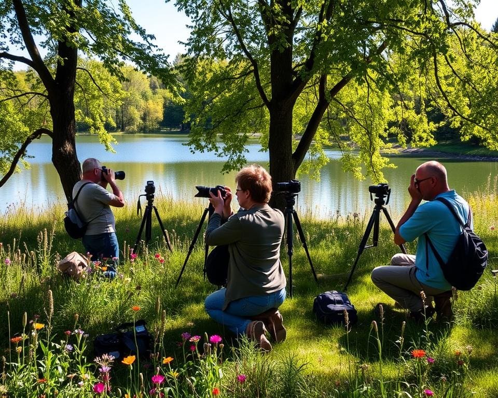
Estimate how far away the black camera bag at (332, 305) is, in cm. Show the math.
Opposite edges: (312, 311), (356, 311)
Real size ≈ 37.1 cm
Size in the image = 356 - 312 = 44 px
Focal length ≈ 440 px
Depth = focal length · real size / size in the image = 440 · 37.1 / 44 = 371.0 cm
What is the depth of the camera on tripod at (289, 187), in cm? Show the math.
Opposite edges: (276, 186), (300, 186)
Real size ≈ 24.3 cm
Size in the image = 300 - 276 = 24 px
Depth = focal length · real size / size in the image = 440 · 24.3 / 24 = 445.5 cm
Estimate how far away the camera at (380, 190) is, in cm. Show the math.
Opposite edges: (368, 190), (390, 190)
Real size ≈ 21.2 cm
Size in the image = 390 - 368 = 22 px
Depth = focal length · real size / size in the image = 440 · 21.2 / 22 = 424.0 cm
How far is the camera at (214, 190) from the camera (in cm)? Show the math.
Opposite edges: (194, 195), (226, 195)
Real size ≈ 26.5 cm
Size in the image = 226 - 194 = 32 px
Depth = focal length · real size / size in the image = 440 · 26.5 / 32 = 364.4 cm
